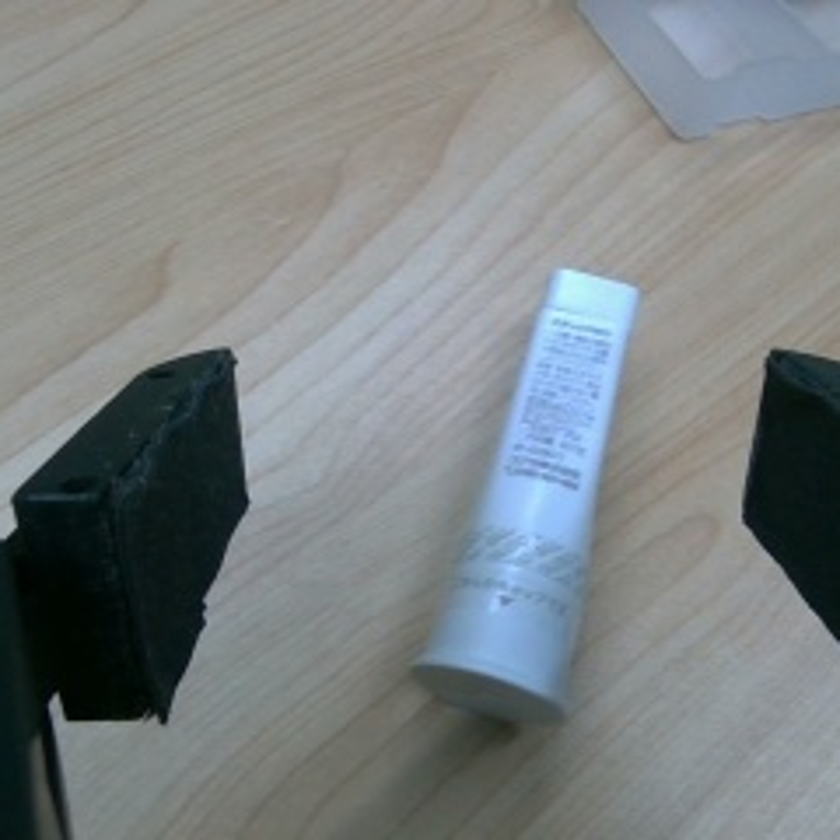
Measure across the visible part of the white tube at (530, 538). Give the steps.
Physical size: about 9.0 cm
Endpoints: (483, 713), (602, 277)
Size in pixels = sqrt((602 - 483)^2 + (713 - 277)^2) = 452 px
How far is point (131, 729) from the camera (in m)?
0.133
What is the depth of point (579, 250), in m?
0.191
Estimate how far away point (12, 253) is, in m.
0.183
